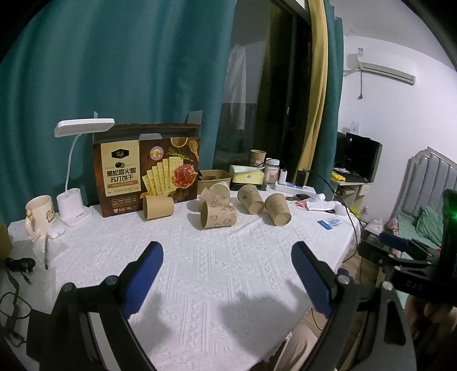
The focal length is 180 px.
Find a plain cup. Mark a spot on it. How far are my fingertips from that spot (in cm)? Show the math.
Where the fingertips would meet: pixel (225, 240), depth: about 13.1 cm
Plain cup: pixel (158, 207), depth: about 44.9 cm
Forward = object depth - fingertip depth = 44.9 - 13.1 = 31.8 cm
Right of the fingertips: about -18.4 cm
Down from the fingertips: about 0.0 cm
Total distance = sqrt(forward^2 + right^2 + down^2) = sqrt(31.8^2 + (-18.4)^2 + 0.0^2) = 36.7 cm
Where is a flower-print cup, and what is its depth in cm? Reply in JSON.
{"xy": [218, 216], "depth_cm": 43.7}
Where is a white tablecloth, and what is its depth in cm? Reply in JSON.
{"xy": [217, 268], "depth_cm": 33.3}
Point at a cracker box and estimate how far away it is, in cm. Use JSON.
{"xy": [148, 168], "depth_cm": 47.0}
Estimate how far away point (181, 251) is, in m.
0.367
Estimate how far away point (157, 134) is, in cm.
44.7
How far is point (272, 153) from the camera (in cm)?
133.9
